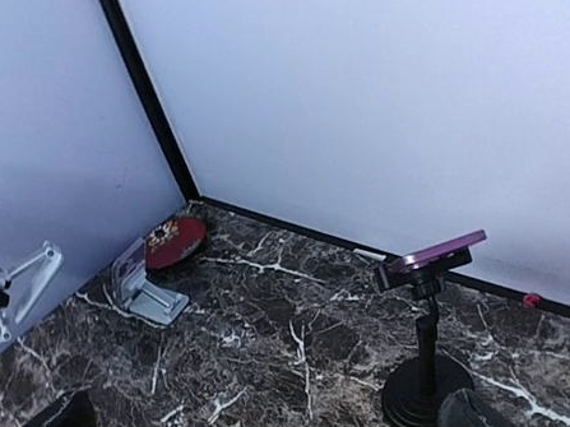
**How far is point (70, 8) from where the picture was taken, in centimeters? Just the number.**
74.8

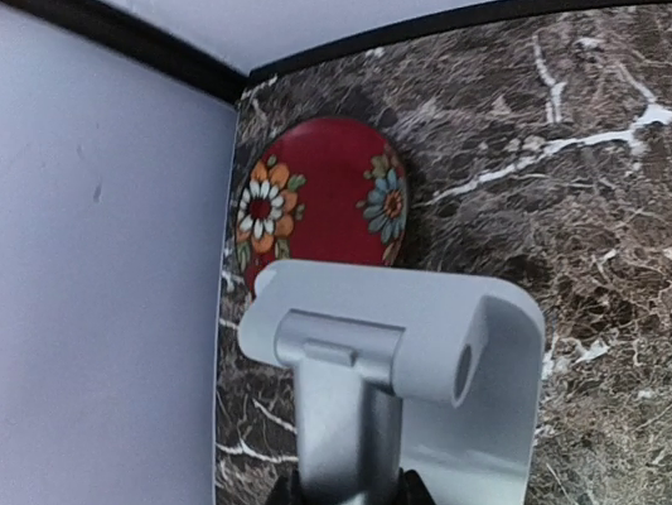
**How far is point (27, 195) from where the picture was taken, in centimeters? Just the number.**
28.3

